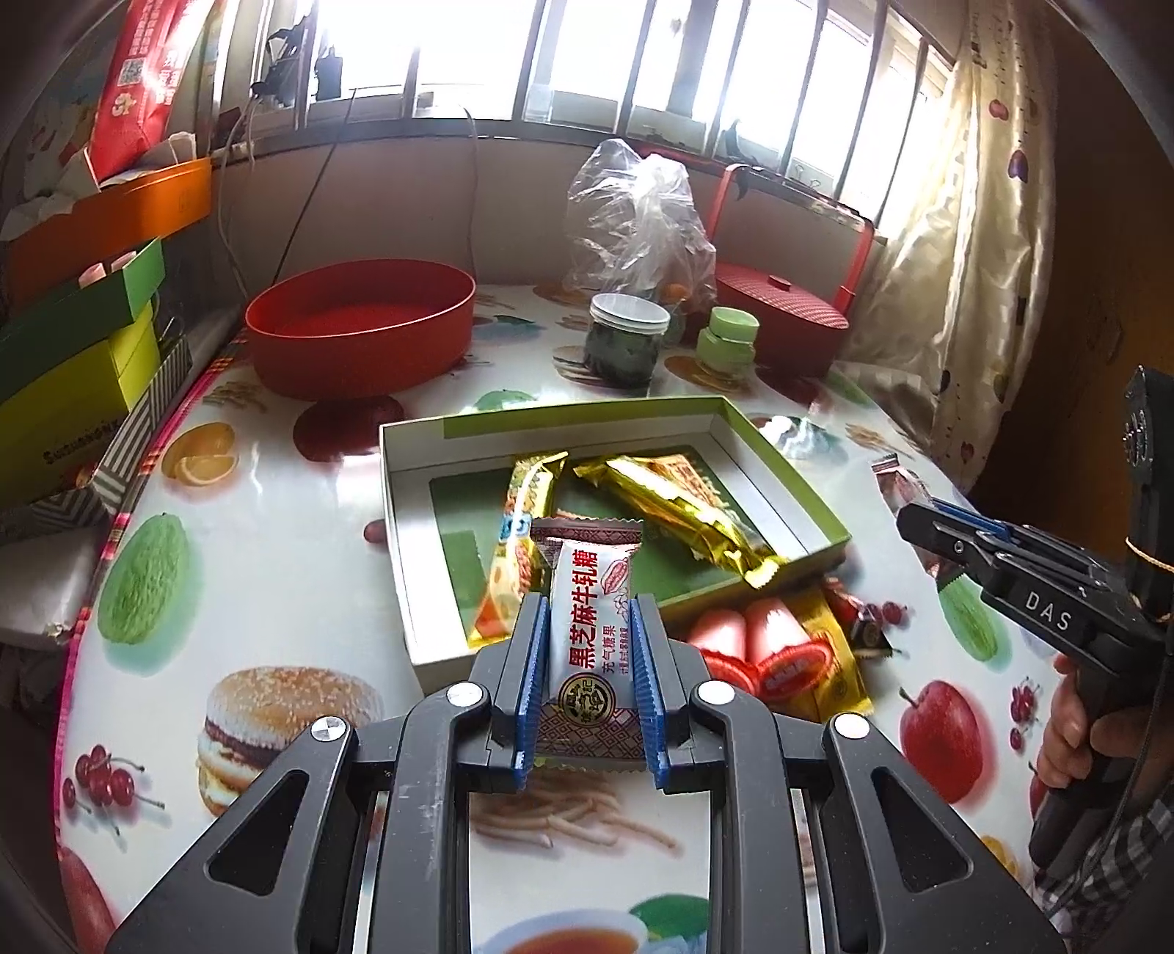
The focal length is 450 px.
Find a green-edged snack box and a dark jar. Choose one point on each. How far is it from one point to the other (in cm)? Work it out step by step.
Green-edged snack box: at (412, 558), depth ≈ 21.7 cm
Dark jar: at (624, 338), depth ≈ 36.7 cm
Gap across the image ≈ 20.5 cm
Depth gap = 36.7 - 21.7 = 15.0 cm
Distance = √(gap across the image² + depth gap²) = √(20.5² + 15.0²) = 25.4 cm
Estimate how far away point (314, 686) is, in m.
0.158
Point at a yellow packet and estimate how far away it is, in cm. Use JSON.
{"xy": [837, 661], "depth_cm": 19.2}
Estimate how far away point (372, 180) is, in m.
0.409
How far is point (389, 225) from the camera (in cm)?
45.5
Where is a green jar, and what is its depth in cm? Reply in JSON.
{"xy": [727, 338], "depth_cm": 40.9}
